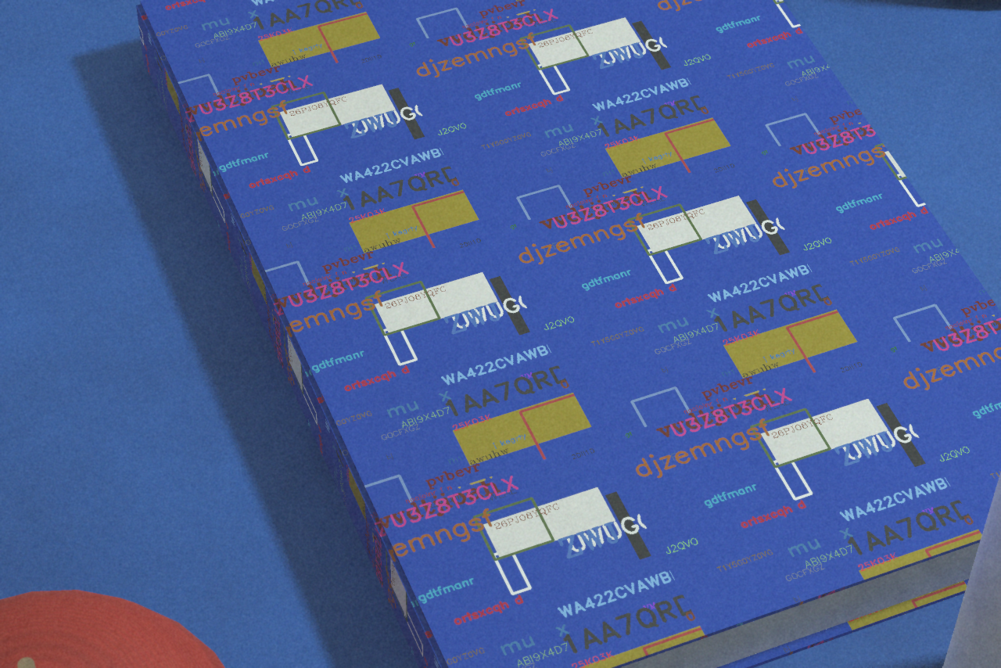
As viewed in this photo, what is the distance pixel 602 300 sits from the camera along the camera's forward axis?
0.481 meters

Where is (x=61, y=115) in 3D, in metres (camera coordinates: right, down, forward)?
(-0.095, -0.047, 0.535)

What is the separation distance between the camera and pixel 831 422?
463 millimetres

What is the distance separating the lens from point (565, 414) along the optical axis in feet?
1.521

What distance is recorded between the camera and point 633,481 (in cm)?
45.4

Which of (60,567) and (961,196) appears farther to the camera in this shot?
(961,196)

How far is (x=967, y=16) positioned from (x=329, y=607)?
0.695 feet

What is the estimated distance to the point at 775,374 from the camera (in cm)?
47.1

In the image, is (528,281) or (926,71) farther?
(926,71)

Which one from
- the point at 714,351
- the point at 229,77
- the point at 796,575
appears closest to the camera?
the point at 796,575

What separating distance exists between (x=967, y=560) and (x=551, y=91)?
13.5 cm

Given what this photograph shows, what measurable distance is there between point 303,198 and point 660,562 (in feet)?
0.363

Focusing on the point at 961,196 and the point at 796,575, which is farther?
the point at 961,196

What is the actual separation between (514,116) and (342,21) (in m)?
0.046

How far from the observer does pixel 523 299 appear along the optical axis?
48.1 cm

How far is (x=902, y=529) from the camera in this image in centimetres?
44.8

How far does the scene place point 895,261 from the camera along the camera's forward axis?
1.606ft

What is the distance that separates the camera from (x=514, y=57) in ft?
1.719

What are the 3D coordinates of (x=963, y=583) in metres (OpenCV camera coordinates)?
(0.086, 0.047, 0.461)

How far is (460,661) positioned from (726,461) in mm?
66

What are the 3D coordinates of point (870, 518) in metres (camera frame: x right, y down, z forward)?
(0.067, 0.034, 0.450)

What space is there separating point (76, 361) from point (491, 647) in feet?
0.375

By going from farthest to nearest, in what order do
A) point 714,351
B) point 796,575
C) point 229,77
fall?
point 229,77 → point 714,351 → point 796,575
